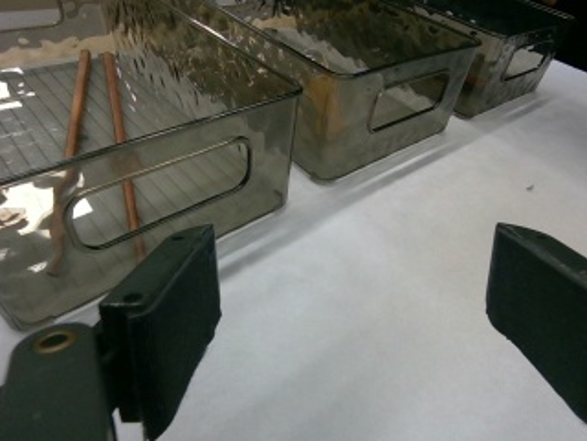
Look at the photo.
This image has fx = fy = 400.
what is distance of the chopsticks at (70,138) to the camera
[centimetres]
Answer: That's 26.9 cm.
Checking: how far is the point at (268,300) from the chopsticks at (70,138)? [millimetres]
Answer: About 176 mm apart.
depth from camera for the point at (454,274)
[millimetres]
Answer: It's 220 mm away.
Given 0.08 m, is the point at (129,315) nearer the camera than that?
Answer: Yes
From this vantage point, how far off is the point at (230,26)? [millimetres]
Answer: The point at (230,26) sits about 274 mm away.
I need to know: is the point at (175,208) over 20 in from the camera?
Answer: No
